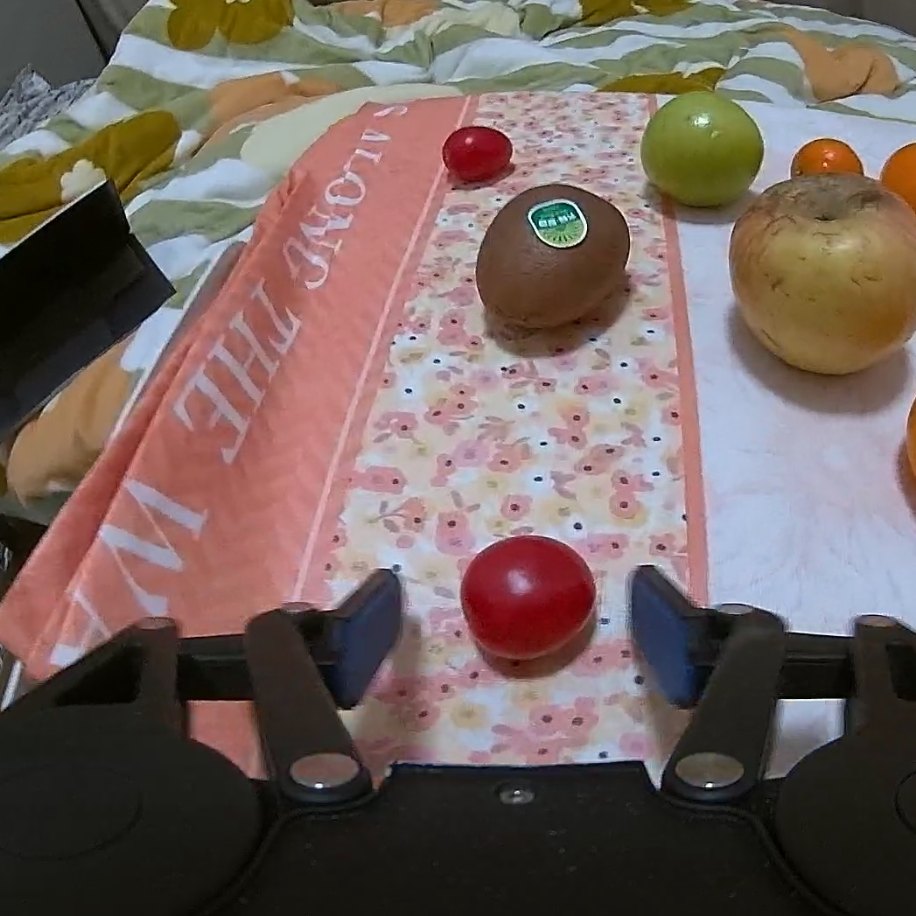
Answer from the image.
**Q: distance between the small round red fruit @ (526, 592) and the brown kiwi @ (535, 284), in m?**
about 0.107 metres

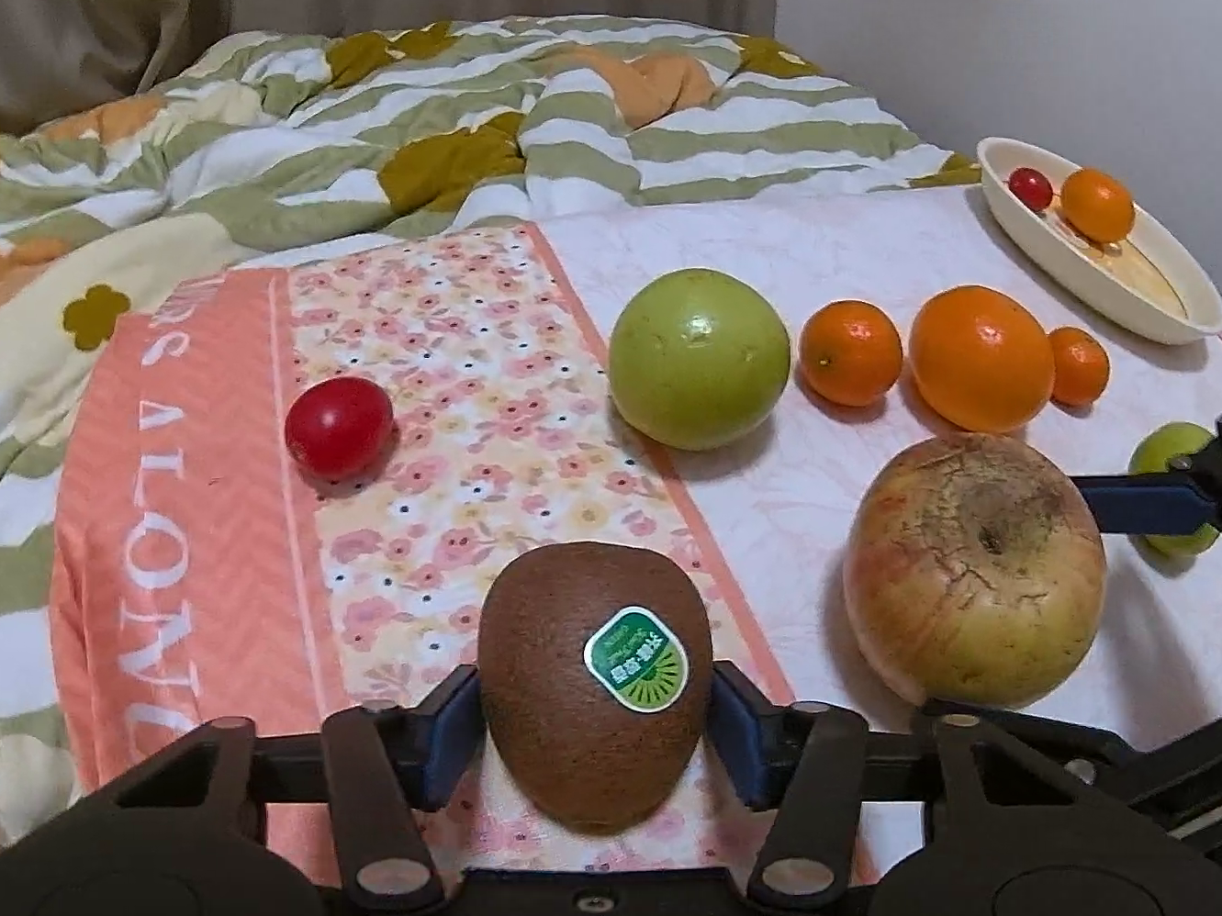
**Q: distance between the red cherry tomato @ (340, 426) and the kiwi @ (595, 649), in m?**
about 0.107 metres

